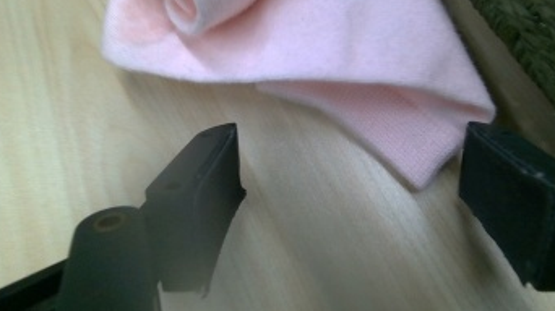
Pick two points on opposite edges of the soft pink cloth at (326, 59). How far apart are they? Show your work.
True size: about 11.6 cm
Opposite edges: (109, 59), (468, 59)
Size in the image = 468 - 109 = 359 px
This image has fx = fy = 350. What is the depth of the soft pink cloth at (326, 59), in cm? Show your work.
Depth = focal length * true size / size in the image = 350 * 11.6 / 359 = 11.3 cm
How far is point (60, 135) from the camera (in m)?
0.122
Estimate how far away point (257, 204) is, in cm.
11.1
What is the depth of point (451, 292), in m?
0.101
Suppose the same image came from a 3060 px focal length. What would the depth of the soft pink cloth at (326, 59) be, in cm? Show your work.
Depth = focal length * true size / size in the image = 3060 * 11.6 / 359 = 98.9 cm
